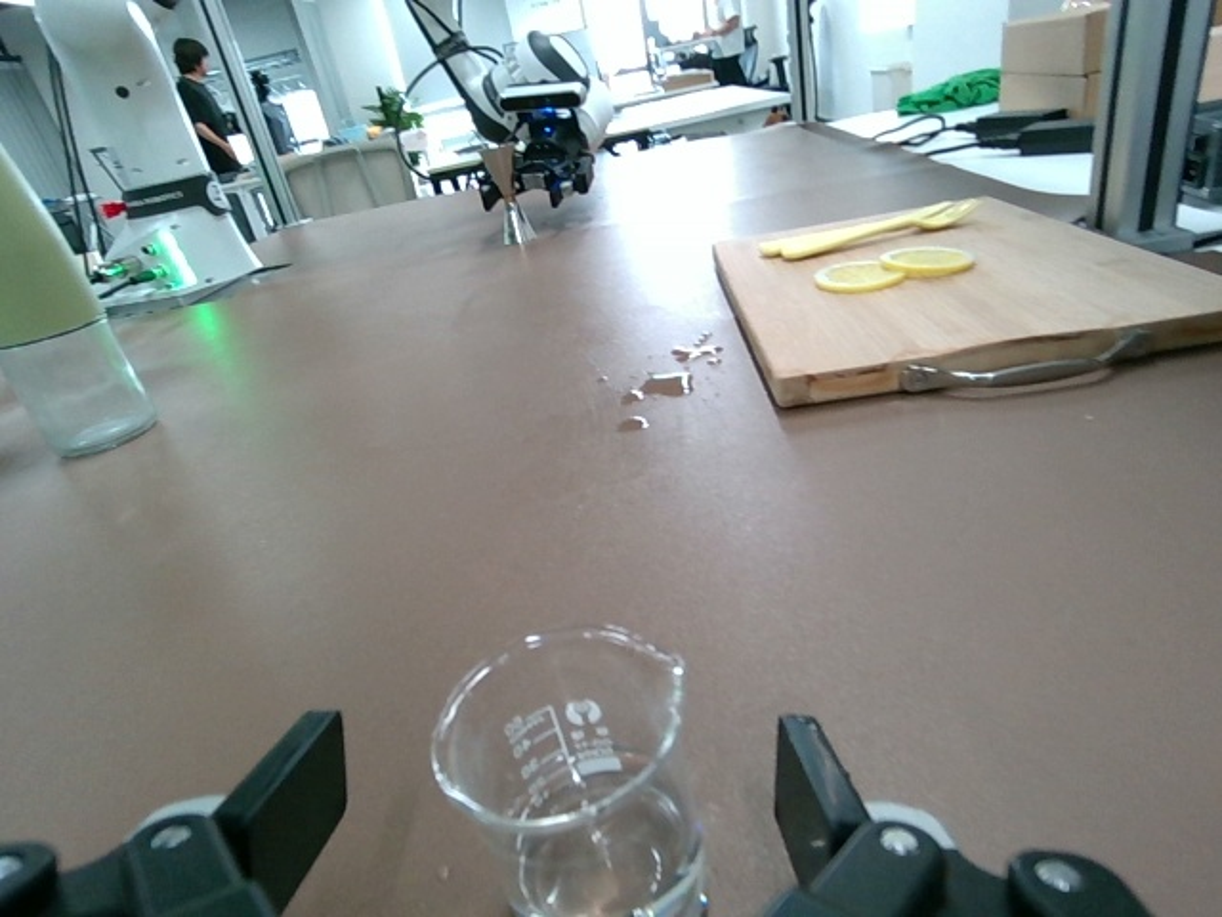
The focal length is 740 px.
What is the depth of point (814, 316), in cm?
44.0
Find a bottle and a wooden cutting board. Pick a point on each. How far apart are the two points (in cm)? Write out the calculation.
Bottle: pixel (65, 367), depth ≈ 49.9 cm
Wooden cutting board: pixel (1054, 291), depth ≈ 40.8 cm
Gap in the image plane ≈ 62.0 cm
Depth gap = 49.9 − 40.8 = 9.1 cm
Distance = √(gap in the image plane² + depth gap²) = √(62.0² + 9.1²) = 62.7 cm
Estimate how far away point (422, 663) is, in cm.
25.4
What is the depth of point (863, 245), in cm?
55.9
